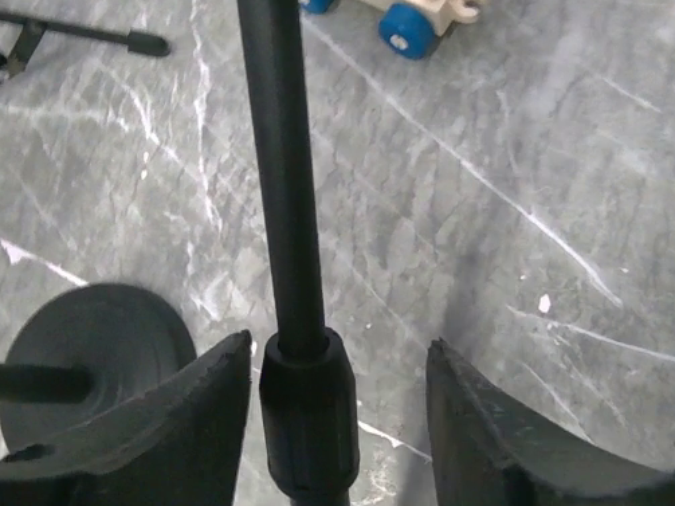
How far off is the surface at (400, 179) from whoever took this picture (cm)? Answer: 29.3 centimeters
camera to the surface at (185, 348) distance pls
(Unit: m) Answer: 0.294 meters
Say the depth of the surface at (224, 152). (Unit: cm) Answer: 32.5 centimeters
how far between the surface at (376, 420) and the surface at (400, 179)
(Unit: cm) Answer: 11.9 centimeters
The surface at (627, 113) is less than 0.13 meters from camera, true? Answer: No
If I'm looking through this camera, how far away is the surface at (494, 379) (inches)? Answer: 10.1 inches
